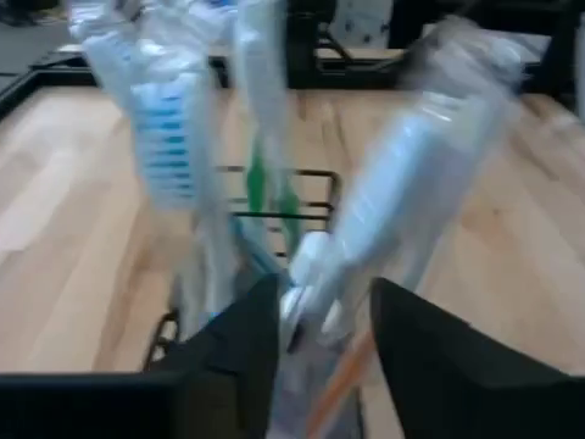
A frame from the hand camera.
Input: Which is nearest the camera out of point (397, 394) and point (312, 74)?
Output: Closer: point (397, 394)
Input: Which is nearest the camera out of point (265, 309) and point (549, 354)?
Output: Closer: point (265, 309)
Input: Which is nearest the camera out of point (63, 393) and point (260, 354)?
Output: Closer: point (63, 393)
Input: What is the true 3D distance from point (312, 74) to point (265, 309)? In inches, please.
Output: Just about 19.7 in.
